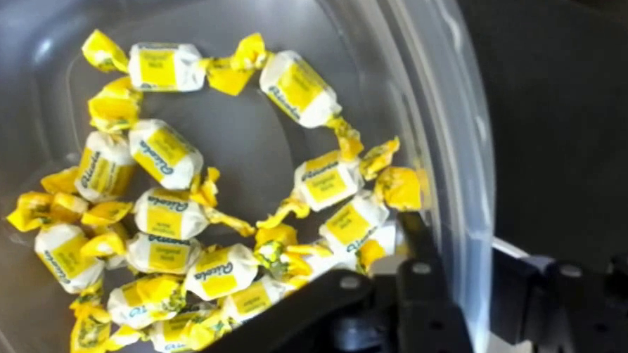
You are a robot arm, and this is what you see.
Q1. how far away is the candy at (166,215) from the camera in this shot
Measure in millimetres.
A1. The candy at (166,215) sits about 195 mm away.

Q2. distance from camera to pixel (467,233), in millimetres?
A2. About 139 mm.

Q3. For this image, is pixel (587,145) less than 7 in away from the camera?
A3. no

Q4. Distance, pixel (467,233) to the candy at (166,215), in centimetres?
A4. I'd say 11.2 cm.

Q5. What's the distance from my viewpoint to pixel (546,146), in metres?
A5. I'd say 0.266 m.

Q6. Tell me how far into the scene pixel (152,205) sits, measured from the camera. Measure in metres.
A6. Somewhere near 0.196 m.

